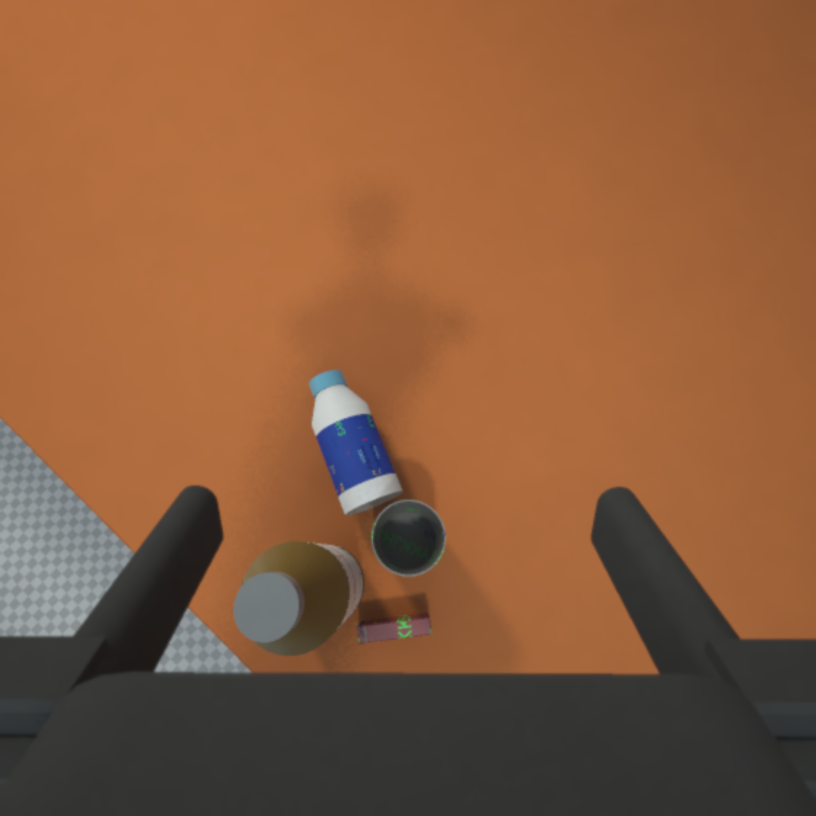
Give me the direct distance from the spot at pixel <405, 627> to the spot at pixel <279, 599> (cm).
16.7
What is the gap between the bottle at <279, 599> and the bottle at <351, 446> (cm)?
2.5
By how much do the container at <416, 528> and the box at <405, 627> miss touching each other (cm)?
3.2
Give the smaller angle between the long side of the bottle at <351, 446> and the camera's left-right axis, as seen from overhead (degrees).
68
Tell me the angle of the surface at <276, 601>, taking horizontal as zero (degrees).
0
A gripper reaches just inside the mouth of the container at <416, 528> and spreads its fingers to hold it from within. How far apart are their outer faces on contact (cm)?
4.9
